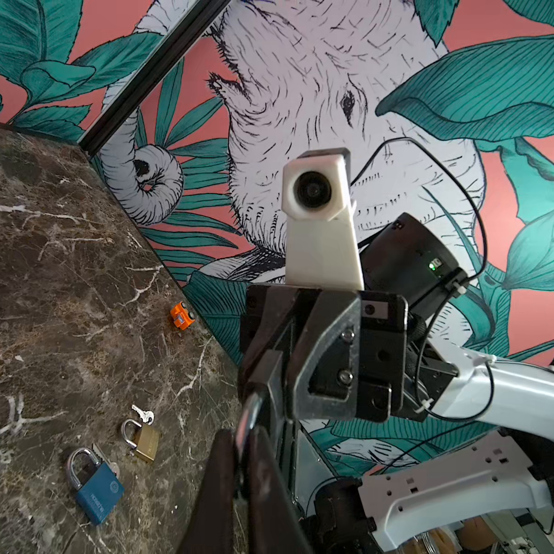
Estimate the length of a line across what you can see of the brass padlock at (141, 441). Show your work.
True size ≈ 4.7 cm
Opposite edges: (121, 432), (157, 448)
Apparent size = √((157 − 121)² + (448 − 432)²) = 39 px
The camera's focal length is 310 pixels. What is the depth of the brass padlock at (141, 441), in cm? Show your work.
Distance from the camera = focal length × true size ÷ apparent size = 310 × 4.7 ÷ 39 = 37.4 cm
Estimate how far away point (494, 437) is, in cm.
36.8
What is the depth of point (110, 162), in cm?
73.9
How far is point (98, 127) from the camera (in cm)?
70.2
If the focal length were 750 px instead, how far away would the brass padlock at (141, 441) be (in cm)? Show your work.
Distance from the camera = focal length × true size ÷ apparent size = 750 × 4.7 ÷ 39 = 90.4 cm
